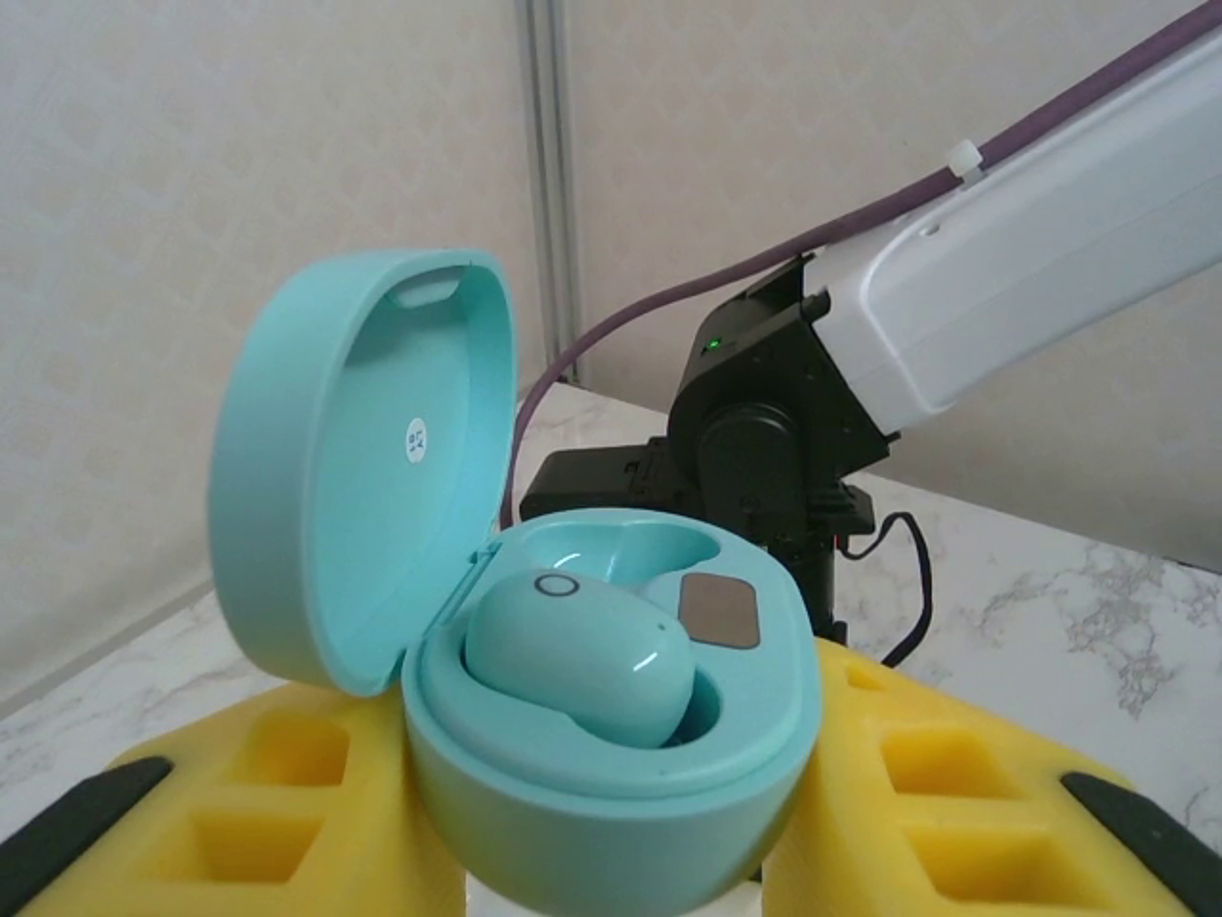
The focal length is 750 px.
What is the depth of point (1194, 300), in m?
0.548
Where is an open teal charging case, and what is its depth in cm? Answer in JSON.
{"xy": [611, 767], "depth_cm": 5.8}
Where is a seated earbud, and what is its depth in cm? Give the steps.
Location: (577, 660)
Endpoints: (478, 602), (688, 698)
Apparent span = √((688 − 478)² + (698 − 602)²) = 231 px
Actual span ≈ 2.2 cm
Distance = focal length × actual span ÷ apparent span = 750 × 2.2 ÷ 231 = 7.1 cm
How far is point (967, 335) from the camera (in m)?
0.221
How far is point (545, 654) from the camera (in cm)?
6.6
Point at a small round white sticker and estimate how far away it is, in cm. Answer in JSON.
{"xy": [417, 446], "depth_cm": 9.2}
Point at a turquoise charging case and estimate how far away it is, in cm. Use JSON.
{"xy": [611, 812], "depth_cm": 5.6}
